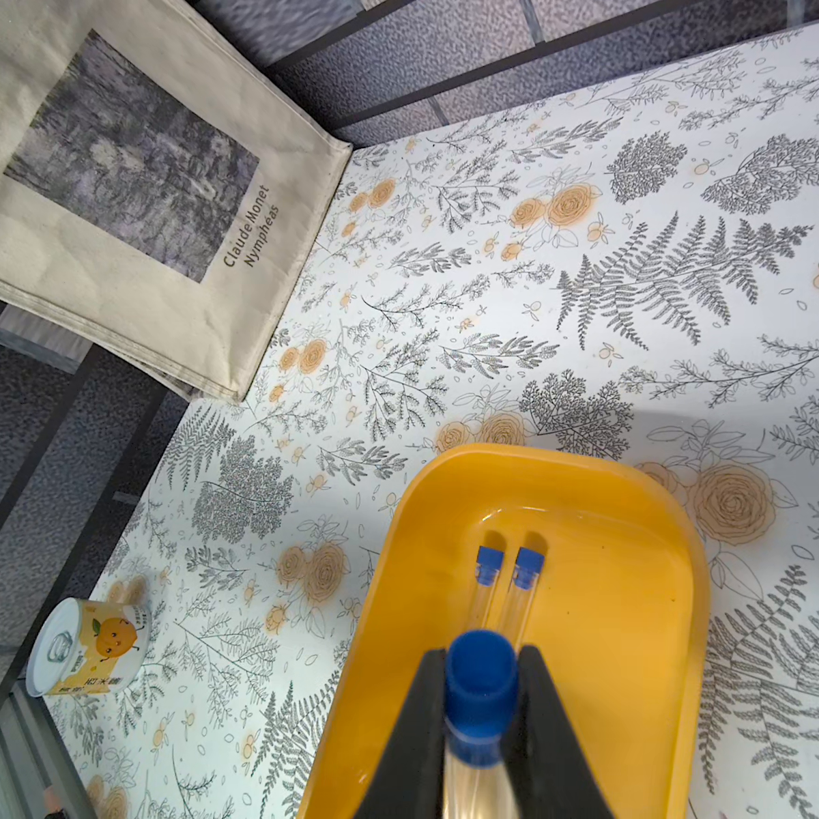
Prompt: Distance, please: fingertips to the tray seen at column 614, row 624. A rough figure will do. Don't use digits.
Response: seven inches

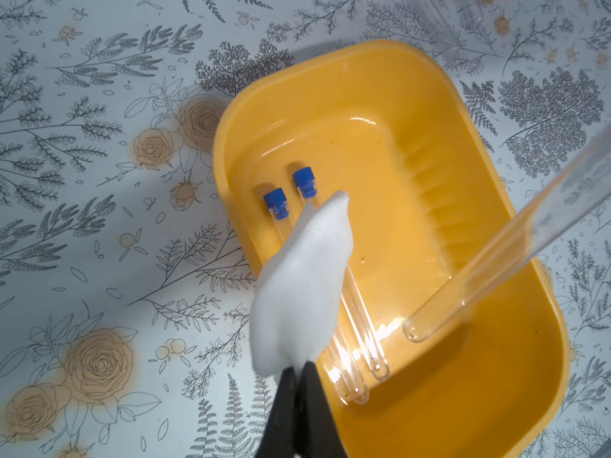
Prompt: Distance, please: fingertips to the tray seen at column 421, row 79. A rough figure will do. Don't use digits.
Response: seven inches

